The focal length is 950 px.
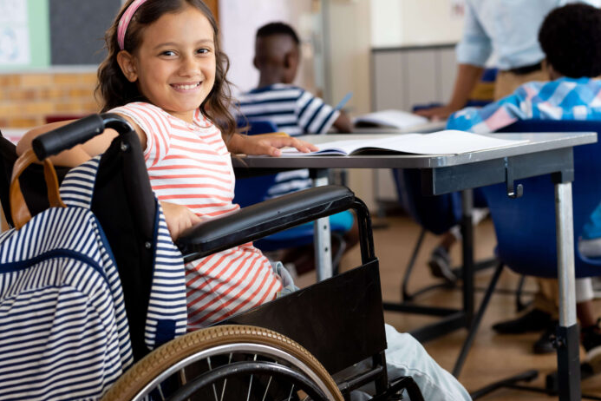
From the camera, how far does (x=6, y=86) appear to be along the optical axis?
16.3ft

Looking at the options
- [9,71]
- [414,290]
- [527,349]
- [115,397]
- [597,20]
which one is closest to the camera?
[115,397]

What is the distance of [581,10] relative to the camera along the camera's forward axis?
2.37m

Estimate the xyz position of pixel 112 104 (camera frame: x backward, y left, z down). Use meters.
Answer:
(-1.55, 0.31, -0.16)

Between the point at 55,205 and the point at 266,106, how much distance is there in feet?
5.70

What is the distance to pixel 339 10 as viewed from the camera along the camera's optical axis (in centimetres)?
593

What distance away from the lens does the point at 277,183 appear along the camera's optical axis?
2775mm

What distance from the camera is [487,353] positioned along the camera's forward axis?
281 cm

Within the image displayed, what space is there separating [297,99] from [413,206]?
53cm

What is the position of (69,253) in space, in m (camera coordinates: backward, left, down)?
(-1.04, 0.25, 0.06)

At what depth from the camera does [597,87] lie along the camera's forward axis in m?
2.28

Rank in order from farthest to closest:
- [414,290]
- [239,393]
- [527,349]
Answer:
1. [414,290]
2. [527,349]
3. [239,393]

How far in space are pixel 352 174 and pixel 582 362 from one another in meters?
3.47

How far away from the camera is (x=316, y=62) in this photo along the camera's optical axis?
19.3 ft

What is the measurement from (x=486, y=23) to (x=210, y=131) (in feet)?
6.34

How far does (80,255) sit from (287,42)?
2.10 m

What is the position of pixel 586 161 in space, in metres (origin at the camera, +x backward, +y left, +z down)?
(-2.15, -0.65, -0.09)

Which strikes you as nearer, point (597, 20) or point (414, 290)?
point (597, 20)

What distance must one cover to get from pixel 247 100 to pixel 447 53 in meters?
2.78

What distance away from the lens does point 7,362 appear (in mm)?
1049

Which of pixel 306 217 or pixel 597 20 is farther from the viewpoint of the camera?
pixel 597 20

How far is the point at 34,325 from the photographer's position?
104cm
